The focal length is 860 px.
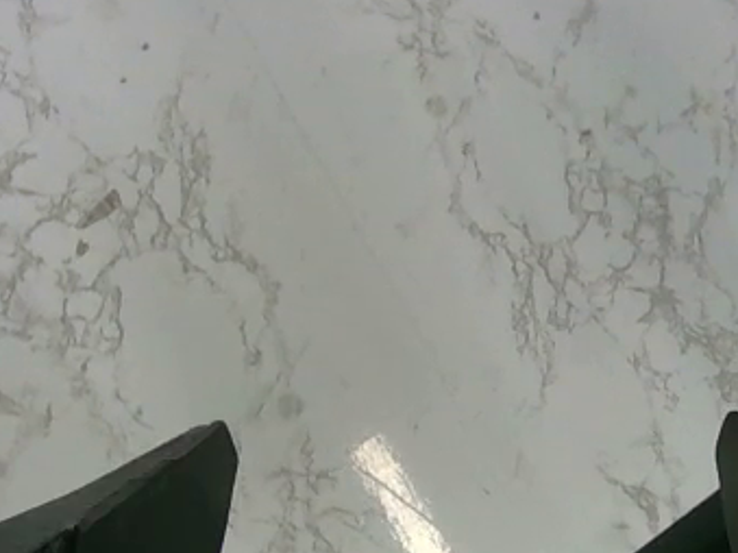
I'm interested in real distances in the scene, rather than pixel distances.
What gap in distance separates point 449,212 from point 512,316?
70mm

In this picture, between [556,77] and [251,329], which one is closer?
[251,329]

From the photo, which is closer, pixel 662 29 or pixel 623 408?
pixel 623 408

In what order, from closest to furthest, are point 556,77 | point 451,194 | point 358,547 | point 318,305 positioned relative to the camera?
1. point 358,547
2. point 318,305
3. point 451,194
4. point 556,77

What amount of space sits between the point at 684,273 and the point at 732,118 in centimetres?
12.1

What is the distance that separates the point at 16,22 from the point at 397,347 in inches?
9.90

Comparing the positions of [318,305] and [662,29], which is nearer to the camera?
[318,305]

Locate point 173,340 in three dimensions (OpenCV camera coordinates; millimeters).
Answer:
(-96, 32, 436)

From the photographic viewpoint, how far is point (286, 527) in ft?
1.393

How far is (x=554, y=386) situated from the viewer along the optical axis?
0.477 metres

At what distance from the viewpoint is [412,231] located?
48.1cm

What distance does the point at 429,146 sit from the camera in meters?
0.497

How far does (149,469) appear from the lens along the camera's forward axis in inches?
4.85

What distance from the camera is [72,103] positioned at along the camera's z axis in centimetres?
45.6

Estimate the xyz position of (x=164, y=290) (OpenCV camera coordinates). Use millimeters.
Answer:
(-101, 8, 442)

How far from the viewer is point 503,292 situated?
0.485 m

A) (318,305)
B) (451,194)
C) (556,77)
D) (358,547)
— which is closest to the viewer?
(358,547)

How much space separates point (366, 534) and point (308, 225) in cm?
16.5

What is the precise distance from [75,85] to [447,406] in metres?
0.251

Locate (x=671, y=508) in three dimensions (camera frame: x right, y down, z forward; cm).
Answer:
(17.7, 13.6, 47.5)

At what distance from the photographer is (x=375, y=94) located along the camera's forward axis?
1.631ft

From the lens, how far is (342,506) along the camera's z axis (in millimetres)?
434
